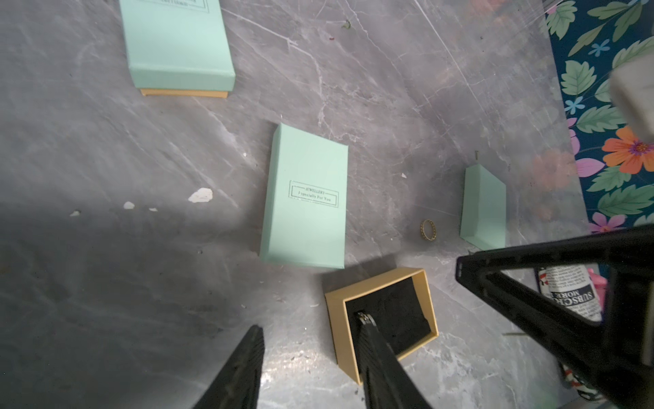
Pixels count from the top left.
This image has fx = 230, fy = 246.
From the hand's current position, the tan box at [375, 283] is to the right.
Lining my fingers up with the smaller mint-green box at [303, 235] takes a sideways move of 0.8 centimeters to the left.
To line the gripper up with the smaller mint-green box at [303, 235] in its own frame, it must move 1.3 centimeters up.
Only counting the approach direction, the tan box at [375, 283] is forward of the fingertip plane by 6.1 centimeters.
